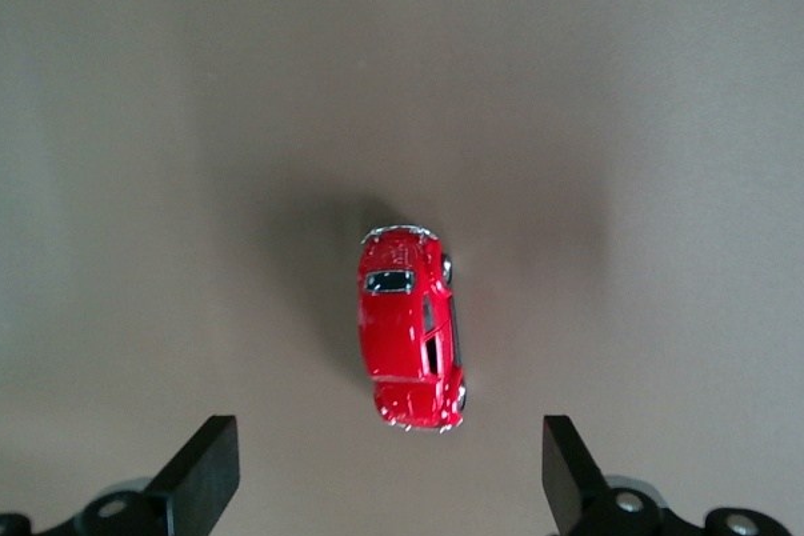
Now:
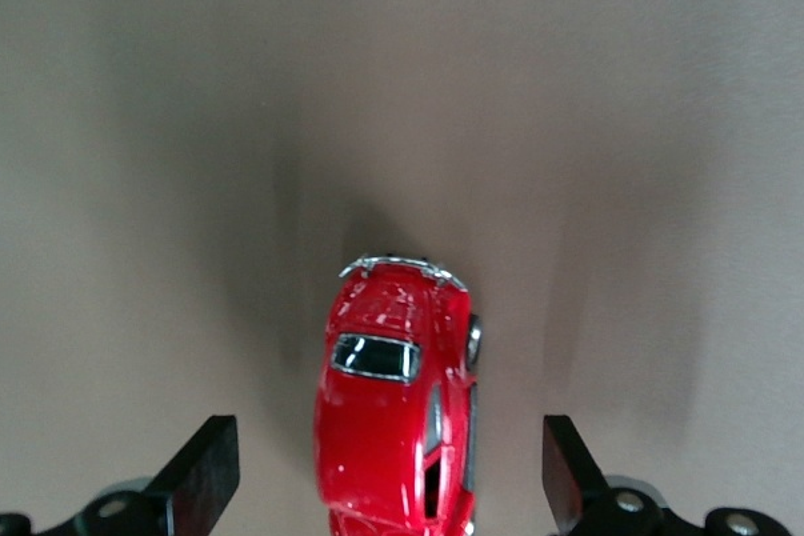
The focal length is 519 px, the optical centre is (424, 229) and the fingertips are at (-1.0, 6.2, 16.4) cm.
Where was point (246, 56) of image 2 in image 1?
[287, 120]
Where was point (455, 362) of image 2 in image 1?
[436, 280]
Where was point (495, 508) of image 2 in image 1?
[478, 377]
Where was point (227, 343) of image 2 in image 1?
[288, 302]
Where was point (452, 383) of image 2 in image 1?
[436, 293]
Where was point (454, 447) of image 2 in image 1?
[442, 331]
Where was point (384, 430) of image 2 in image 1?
[399, 321]
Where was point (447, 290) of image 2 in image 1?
[427, 239]
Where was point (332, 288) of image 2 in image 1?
[357, 251]
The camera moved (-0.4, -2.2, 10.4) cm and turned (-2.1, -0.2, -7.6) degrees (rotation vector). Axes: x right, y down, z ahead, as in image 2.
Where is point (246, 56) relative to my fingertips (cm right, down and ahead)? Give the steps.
In image 1: (287, 120)
Lens distortion: small
Corrected for the turn = (287, 120) rotated by (2.1, 0.2, 7.6) degrees = (305, 83)
Shift in x = 305 - 246 = 59 px
Pixels from centre = 305 - 424 = -119 px
Depth = (focal length * move right - pixels from centre * move ahead) / shift = (519 * (-0.4) - (-119) * 10.4) / 59 = (-207.6 - (-1237.6)) / 59 = 1030 / 59 = 17.5 cm
Right of the camera = (x - centre x) * depth / focal length = (246 - 424) * 17.5 / 519 = -6.0 cm
Down from the camera = (y - centre y) * depth / focal length = (56 - 229) * 17.5 / 519 = -5.8 cm
From the fingertips = (right, down, depth) - fingertips = (-6.0, -5.8, 17.5) - (-1.0, 6.2, 16.4) = (-5.0, -12.0, 1.1) cm
If I closed now, would that point be between the fingertips? no
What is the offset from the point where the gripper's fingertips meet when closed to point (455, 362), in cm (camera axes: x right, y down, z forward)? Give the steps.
In image 1: (436, 280)
Lens distortion: small
Corrected for the turn = (436, 280) rotated by (2.1, 0.2, 7.6) degrees = (432, 262)
Shift in y = 262 - 362 = -100 px
Pixels from centre = 262 - 229 = 33 px
Depth = (focal length * move down - pixels from centre * move ahead) / shift = (519 * (-2.2) - 33 * 10.4) / (-100) = (-1141.8 - 343.2) / (-100) = -1485 / (-100) = 14.8 cm
Right of the camera = (x - centre x) * depth / focal length = (455 - 424) * 14.8 / 519 = 0.9 cm
Down from the camera = (y - centre y) * depth / focal length = (362 - 229) * 14.8 / 519 = 3.8 cm
From the fingertips = (right, down, depth) - fingertips = (0.9, 3.8, 14.8) - (-1.0, 6.2, 16.4) = (1.9, -2.4, -1.6) cm
If I closed now, would that point be between the fingertips? no
